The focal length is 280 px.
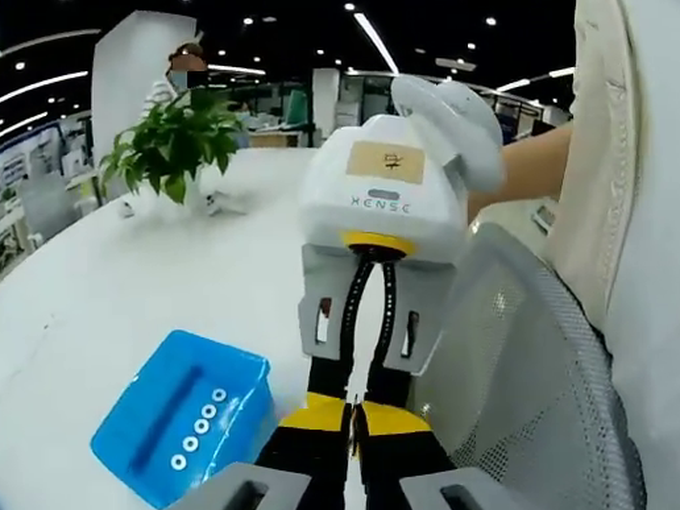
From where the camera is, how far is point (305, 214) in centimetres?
9.1

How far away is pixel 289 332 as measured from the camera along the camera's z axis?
33.0 cm

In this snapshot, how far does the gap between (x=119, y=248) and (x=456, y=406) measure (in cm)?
71.9

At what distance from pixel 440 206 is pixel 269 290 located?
355 mm

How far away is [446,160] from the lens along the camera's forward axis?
8.4 centimetres

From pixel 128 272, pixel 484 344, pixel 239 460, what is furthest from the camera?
pixel 128 272

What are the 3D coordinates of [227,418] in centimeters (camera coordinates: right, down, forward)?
(-11.1, 15.5, 21.8)

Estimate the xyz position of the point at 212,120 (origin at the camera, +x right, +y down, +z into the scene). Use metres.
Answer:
(-0.301, -0.316, 0.549)

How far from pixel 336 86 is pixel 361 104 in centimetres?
59.9

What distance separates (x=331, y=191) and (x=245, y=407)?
19.2cm

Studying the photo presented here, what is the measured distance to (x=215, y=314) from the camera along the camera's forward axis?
35.1 centimetres

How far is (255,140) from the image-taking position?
83.58 inches

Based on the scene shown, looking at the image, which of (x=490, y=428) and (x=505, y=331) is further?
(x=505, y=331)

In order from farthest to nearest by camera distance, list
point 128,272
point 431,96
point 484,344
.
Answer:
1. point 128,272
2. point 484,344
3. point 431,96

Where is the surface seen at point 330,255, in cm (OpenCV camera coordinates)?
(-0.5, 0.0, 14.6)

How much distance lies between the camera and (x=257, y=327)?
33.5 centimetres

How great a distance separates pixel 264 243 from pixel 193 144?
29.1 cm

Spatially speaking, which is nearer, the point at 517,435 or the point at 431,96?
the point at 431,96

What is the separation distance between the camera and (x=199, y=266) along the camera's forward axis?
1.484 ft

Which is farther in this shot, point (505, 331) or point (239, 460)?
point (505, 331)

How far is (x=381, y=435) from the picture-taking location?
78 mm

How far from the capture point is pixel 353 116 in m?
4.828

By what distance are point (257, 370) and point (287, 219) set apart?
44.4cm
